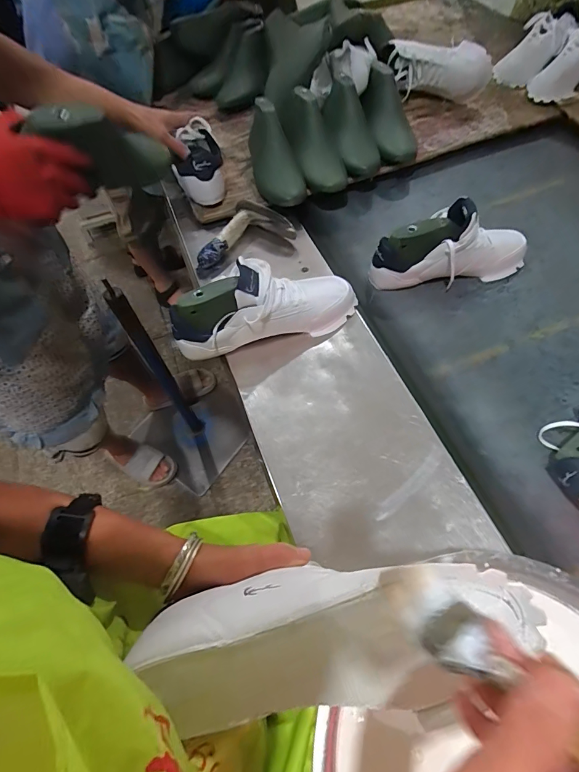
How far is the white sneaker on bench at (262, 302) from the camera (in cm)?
60.4
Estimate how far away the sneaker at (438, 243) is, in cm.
68.7
